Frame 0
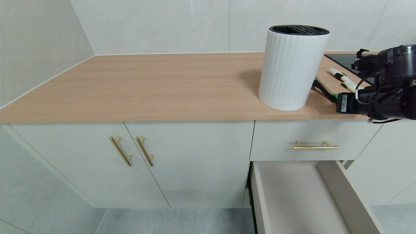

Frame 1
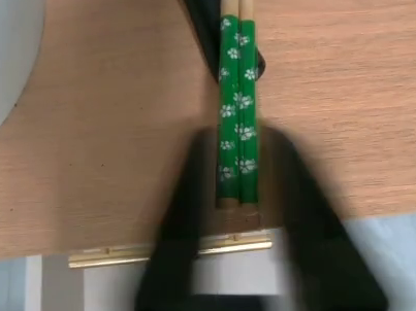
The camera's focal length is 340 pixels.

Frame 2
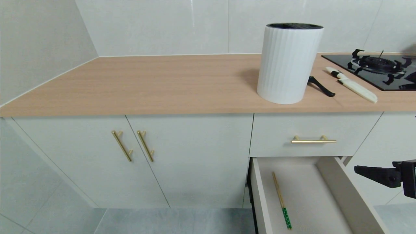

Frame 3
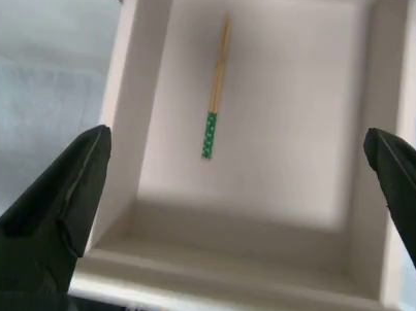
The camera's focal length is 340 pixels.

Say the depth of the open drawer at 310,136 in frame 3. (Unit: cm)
52.1 cm
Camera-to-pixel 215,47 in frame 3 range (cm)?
54.1 cm
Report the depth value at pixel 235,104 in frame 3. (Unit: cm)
53.5 cm
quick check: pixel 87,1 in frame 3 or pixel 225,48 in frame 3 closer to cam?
Pixel 87,1 in frame 3
